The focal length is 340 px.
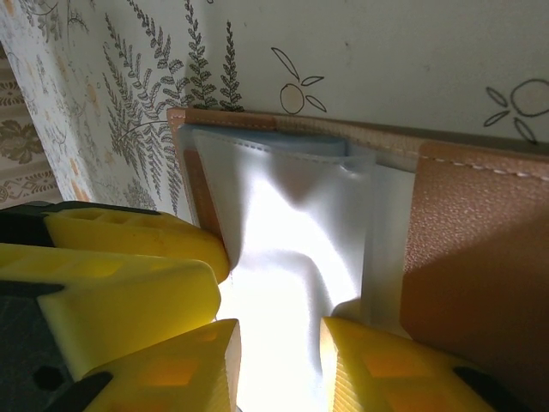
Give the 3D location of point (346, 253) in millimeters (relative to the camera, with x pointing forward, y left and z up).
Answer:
(82, -17, -12)

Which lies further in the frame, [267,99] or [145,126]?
[145,126]

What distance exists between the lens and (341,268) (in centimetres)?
8.5

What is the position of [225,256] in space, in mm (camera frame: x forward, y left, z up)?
(123, 19, -18)

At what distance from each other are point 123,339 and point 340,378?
0.158ft

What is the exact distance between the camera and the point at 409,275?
0.072 m

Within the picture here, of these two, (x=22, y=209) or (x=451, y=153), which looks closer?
(x=451, y=153)

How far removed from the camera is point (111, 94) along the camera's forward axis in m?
0.188

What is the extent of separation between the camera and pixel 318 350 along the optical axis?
0.104 m

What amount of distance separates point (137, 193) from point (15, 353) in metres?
0.158

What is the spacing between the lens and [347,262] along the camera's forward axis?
0.083 metres

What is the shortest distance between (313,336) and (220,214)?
5.0 cm

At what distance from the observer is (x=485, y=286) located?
0.060 m

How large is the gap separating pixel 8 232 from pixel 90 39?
0.120 meters

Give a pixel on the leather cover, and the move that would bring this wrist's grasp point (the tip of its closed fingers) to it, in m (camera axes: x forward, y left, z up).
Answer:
[472,257], offset (-0.033, -0.034, 0.026)

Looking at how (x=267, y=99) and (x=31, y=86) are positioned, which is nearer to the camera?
(x=267, y=99)

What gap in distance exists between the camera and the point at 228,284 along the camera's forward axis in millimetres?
132

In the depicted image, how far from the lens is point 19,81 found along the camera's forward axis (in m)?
0.418

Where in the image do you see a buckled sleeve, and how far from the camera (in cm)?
(292, 249), 9.5 cm
